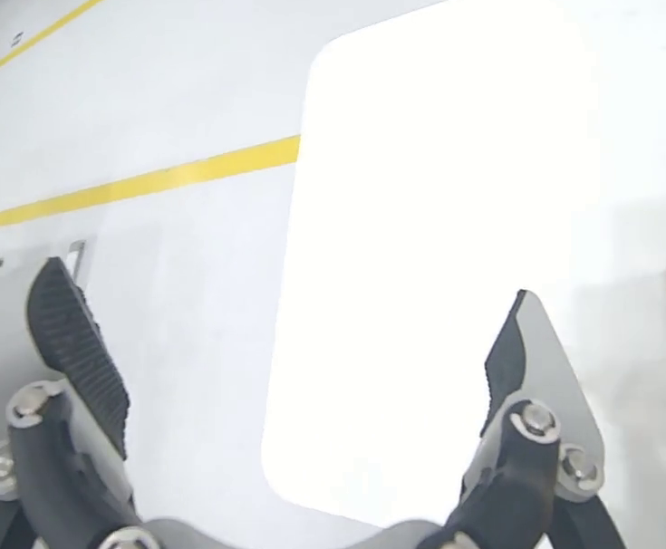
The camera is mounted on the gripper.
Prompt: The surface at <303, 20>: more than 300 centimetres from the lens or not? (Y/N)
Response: N

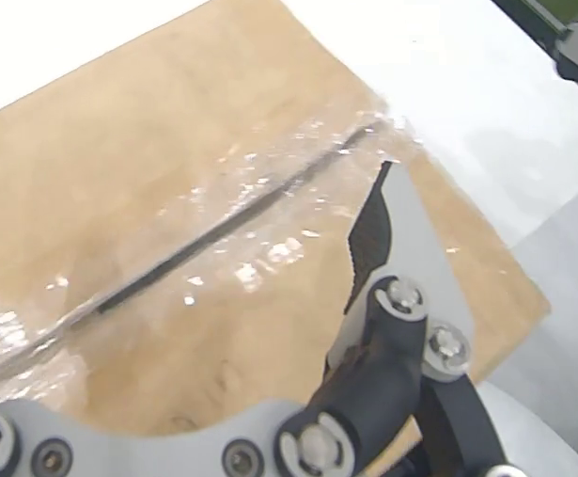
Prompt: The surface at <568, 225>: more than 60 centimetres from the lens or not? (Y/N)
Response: Y

